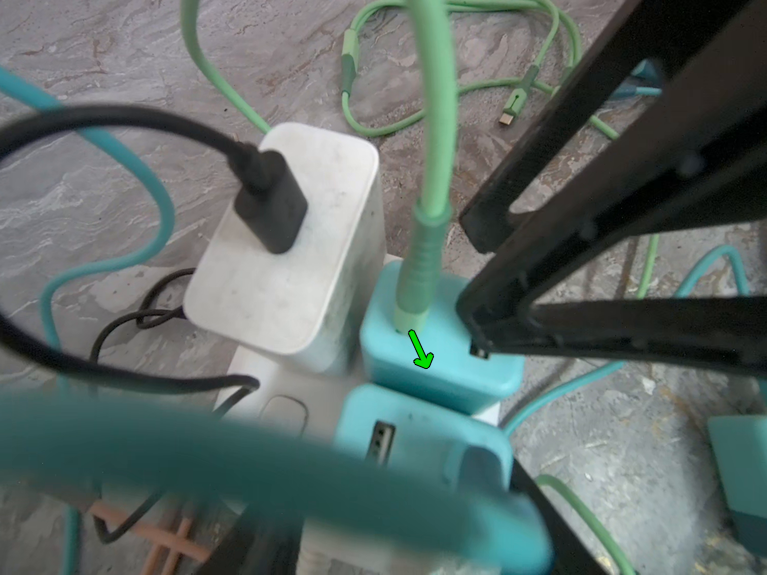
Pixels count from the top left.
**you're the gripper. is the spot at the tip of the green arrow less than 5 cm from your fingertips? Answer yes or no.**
yes

